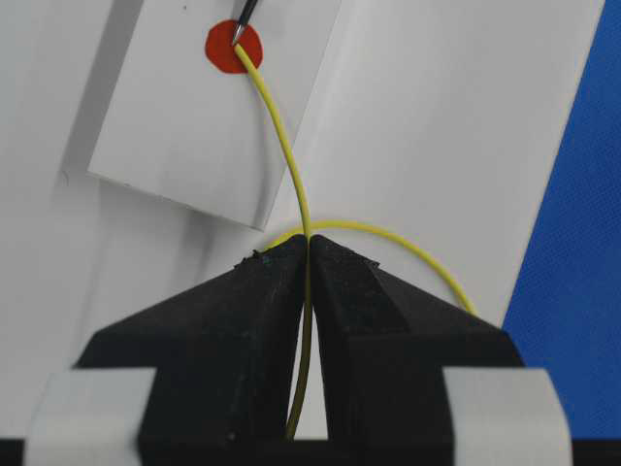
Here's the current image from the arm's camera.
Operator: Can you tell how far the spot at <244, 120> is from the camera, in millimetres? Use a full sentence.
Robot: Seen from the camera, the spot at <244, 120> lies at a depth of 183mm.
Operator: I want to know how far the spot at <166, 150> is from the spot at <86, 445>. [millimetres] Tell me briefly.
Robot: Straight-line distance, the spot at <166, 150> to the spot at <86, 445>: 127mm.
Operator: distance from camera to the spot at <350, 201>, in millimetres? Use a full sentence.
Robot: As far as I can tell, the spot at <350, 201> is 206mm from the camera.
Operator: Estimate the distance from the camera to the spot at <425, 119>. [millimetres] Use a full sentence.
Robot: From the lens, the spot at <425, 119> is about 207mm away.
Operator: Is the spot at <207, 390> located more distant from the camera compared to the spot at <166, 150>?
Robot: No.
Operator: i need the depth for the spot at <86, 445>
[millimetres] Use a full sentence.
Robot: The distance between the lens and the spot at <86, 445> is 63mm.
